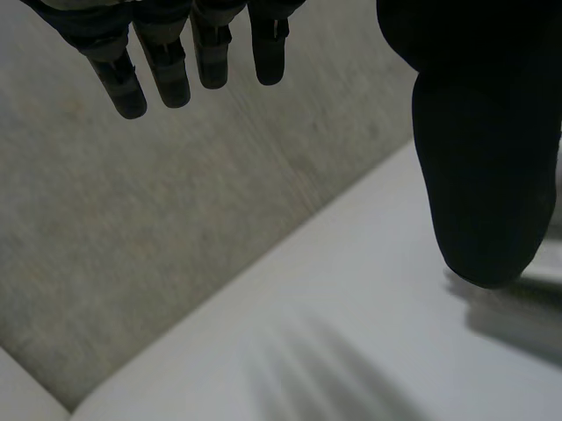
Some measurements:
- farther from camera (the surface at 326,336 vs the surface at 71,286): surface at 71,286
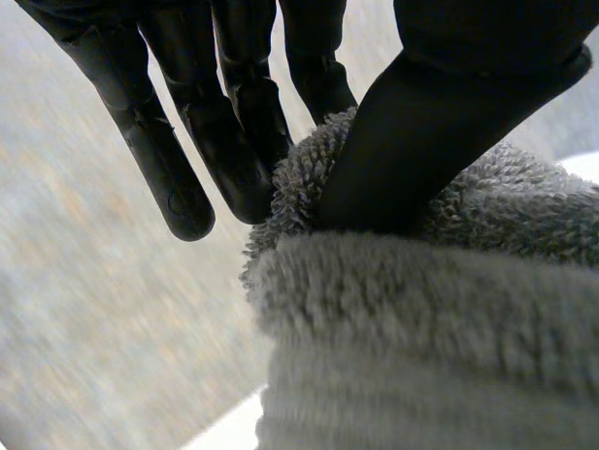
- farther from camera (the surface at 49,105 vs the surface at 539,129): surface at 539,129
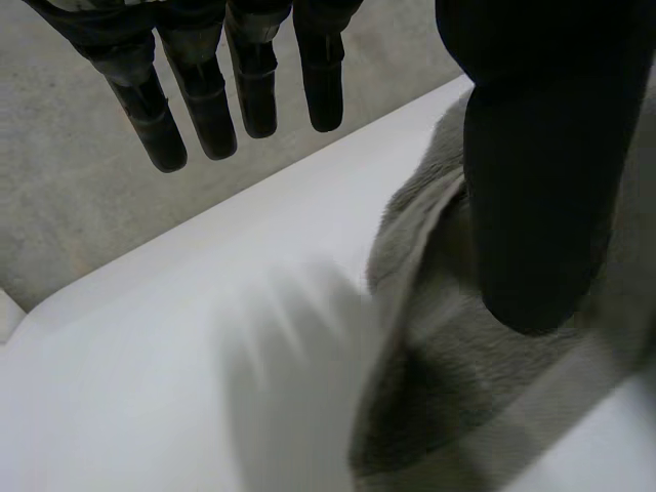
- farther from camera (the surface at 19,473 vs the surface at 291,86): surface at 291,86
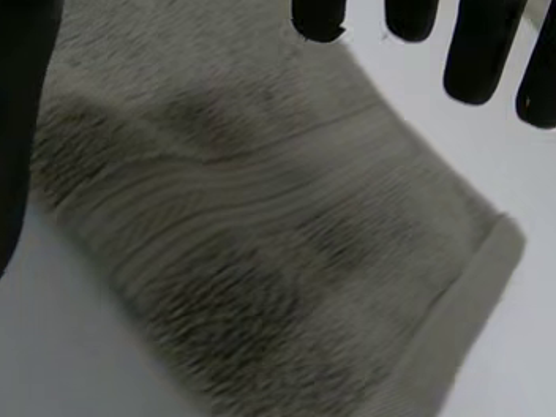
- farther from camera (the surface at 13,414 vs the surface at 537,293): surface at 537,293
